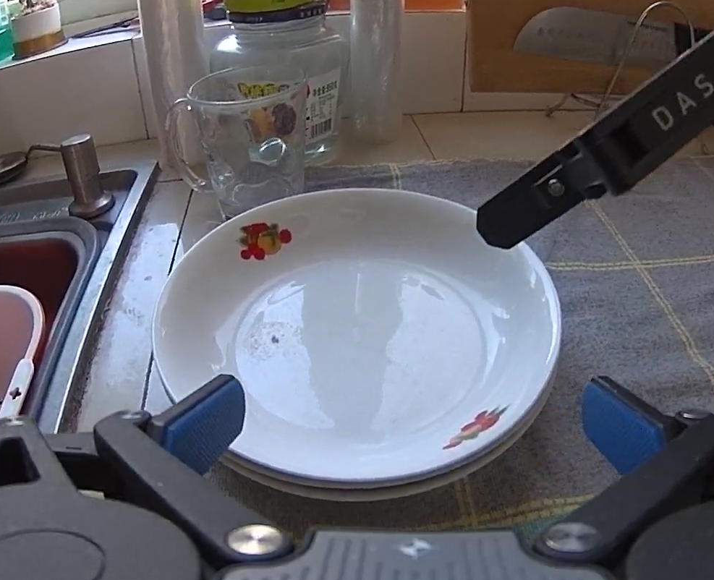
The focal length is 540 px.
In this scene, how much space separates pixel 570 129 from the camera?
0.497 meters

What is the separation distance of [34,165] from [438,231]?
445mm

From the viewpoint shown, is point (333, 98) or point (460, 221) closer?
point (460, 221)

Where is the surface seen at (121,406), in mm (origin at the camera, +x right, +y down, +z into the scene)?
(-121, 60, 253)

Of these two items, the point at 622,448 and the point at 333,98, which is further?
the point at 333,98

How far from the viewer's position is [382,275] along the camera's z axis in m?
0.299

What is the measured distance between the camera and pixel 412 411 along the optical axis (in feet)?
0.754

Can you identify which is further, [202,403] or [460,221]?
[460,221]

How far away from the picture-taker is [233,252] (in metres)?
0.283

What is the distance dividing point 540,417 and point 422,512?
0.072 m

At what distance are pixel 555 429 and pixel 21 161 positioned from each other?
53.1 cm

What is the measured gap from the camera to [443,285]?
0.954 feet

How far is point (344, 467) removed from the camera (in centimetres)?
18.6

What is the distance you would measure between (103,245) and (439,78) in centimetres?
35.8

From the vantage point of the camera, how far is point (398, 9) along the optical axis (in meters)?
0.412

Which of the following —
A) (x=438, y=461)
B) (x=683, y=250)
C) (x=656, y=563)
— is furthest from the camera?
(x=683, y=250)

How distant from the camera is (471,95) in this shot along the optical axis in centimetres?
52.8

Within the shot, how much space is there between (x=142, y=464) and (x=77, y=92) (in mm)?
516

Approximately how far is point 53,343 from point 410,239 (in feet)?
0.736

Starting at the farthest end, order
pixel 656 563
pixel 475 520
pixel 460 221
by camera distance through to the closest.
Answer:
pixel 460 221
pixel 475 520
pixel 656 563

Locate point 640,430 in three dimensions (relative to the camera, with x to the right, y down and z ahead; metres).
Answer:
(0.058, 0.031, 0.099)

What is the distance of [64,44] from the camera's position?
0.480 m

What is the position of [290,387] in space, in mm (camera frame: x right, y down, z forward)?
(-30, 43, 237)
